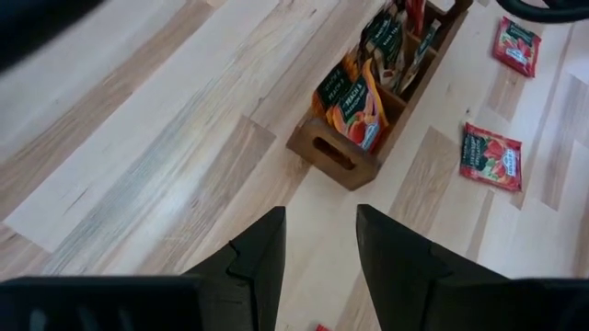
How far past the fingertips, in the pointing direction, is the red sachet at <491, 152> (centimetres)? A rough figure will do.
Something like 23 cm.

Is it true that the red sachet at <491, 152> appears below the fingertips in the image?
No.

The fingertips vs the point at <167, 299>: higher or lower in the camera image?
The fingertips are higher in the camera image.

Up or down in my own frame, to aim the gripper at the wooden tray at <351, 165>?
Go down.

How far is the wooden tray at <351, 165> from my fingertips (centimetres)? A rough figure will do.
Looks like 16 cm.

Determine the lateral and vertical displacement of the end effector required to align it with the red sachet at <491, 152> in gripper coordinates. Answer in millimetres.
It's 210 mm to the right and 42 mm down in the gripper's frame.

